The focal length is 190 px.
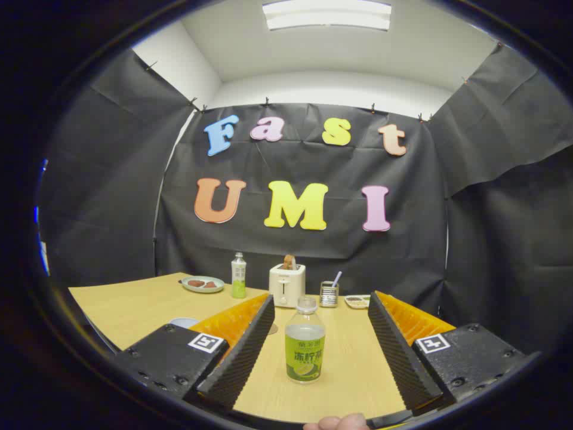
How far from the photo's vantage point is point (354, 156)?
102.6 centimetres

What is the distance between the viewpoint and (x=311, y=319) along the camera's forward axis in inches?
8.48

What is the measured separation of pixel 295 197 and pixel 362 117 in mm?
789

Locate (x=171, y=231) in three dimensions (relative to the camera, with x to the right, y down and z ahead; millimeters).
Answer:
(-750, 111, 1068)

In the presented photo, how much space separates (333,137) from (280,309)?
108.9 cm

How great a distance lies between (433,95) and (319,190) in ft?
5.163

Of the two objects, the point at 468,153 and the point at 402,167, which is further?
the point at 402,167

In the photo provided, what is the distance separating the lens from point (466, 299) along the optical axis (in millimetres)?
487

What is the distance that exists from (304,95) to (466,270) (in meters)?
1.694

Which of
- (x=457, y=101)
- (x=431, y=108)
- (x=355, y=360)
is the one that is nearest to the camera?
(x=355, y=360)

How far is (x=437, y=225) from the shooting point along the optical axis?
76.7 centimetres

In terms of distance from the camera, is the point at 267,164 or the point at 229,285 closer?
the point at 229,285

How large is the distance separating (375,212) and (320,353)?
0.877 meters

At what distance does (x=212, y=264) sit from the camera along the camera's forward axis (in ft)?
3.273

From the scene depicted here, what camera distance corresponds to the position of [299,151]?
108.3 cm

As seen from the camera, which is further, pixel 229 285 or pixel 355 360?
pixel 229 285

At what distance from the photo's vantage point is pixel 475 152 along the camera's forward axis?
0.520 m

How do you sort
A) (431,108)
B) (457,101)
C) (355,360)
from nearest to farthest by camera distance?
(355,360) → (457,101) → (431,108)

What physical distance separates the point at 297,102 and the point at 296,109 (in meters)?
0.117

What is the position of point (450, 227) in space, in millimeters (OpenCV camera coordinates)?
(830, 73, 720)

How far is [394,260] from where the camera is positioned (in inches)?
33.32

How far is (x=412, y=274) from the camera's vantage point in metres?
0.786

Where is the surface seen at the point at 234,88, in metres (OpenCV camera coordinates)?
(-0.592, -1.392, 1.423)
